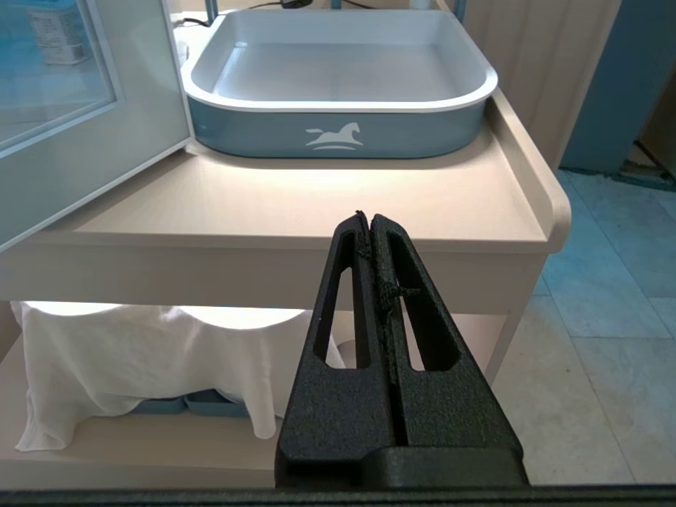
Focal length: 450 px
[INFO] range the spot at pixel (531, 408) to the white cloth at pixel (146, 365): 98.3 cm
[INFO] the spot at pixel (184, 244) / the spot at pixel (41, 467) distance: 61.2 cm
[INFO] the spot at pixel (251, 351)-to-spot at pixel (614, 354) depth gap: 70.3 cm
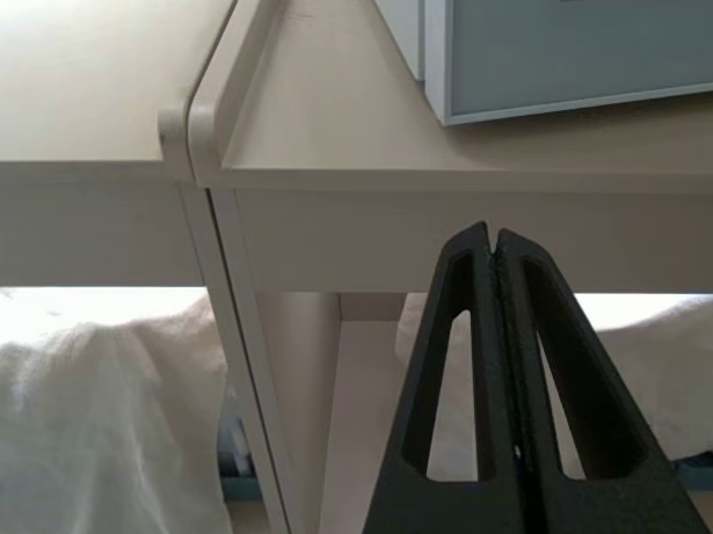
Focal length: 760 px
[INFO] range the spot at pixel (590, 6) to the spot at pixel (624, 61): 4.3 cm
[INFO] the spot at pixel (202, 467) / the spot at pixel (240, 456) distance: 4.6 cm
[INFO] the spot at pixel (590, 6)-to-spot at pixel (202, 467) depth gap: 36.9 cm
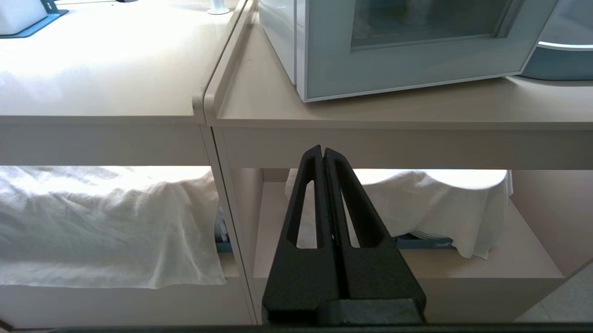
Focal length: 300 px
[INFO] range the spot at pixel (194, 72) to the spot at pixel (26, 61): 31.8 cm
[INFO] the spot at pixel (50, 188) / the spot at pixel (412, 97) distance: 84.8 cm
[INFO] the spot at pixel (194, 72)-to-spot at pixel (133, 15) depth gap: 22.7 cm
